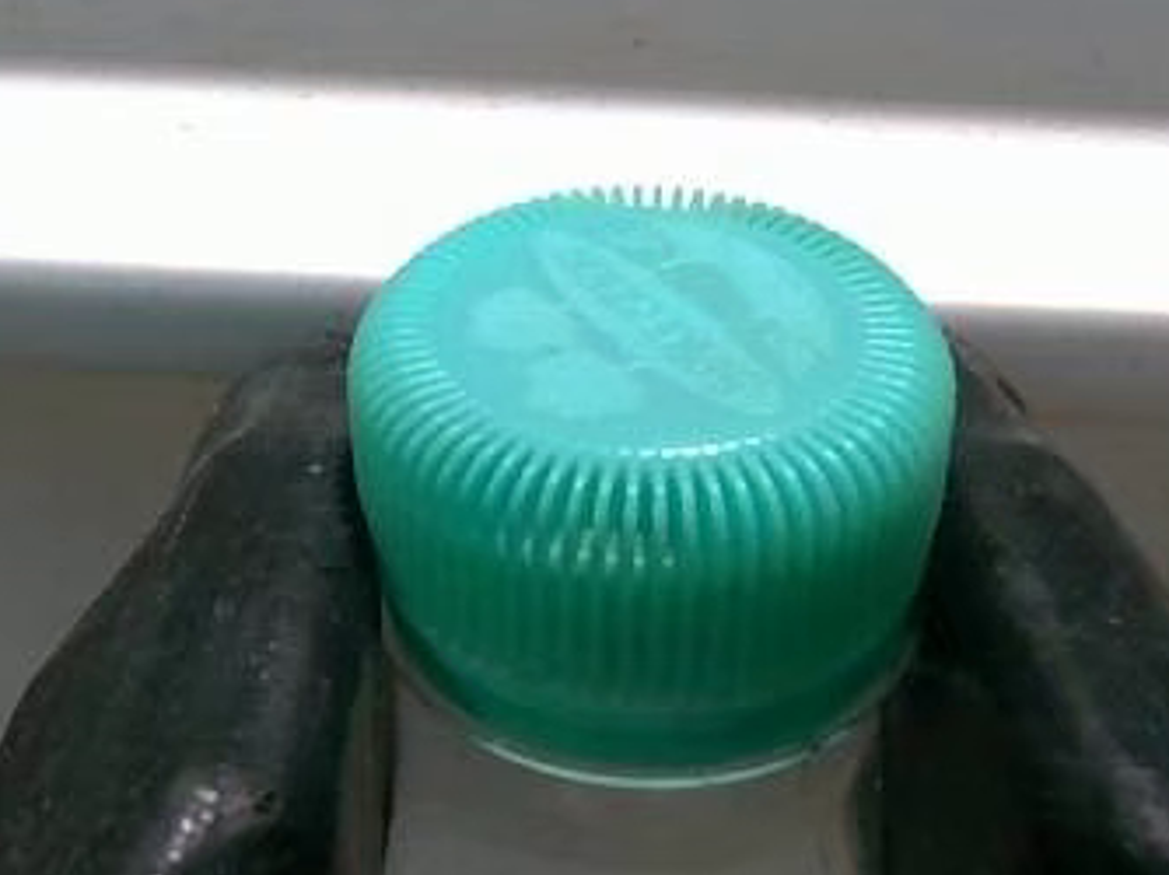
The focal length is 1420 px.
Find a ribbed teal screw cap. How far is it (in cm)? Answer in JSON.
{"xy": [652, 418], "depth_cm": 6.7}
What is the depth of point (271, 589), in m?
0.065
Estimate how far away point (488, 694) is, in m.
0.069
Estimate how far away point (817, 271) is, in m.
0.078
